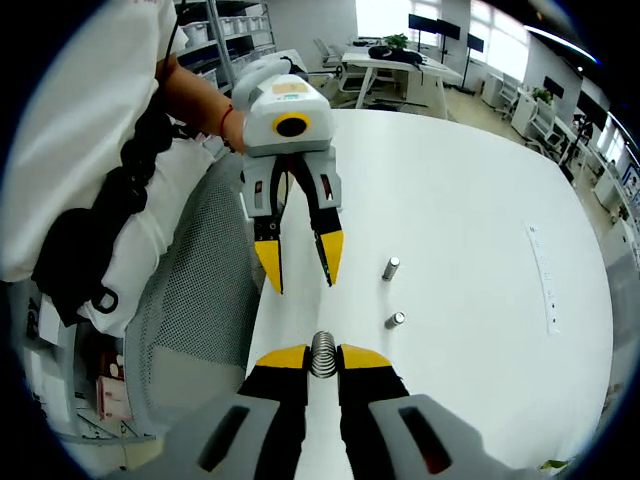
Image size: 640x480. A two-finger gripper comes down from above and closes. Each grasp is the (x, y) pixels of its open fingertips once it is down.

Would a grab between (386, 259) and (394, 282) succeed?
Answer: Yes

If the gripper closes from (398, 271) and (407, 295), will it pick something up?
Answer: No

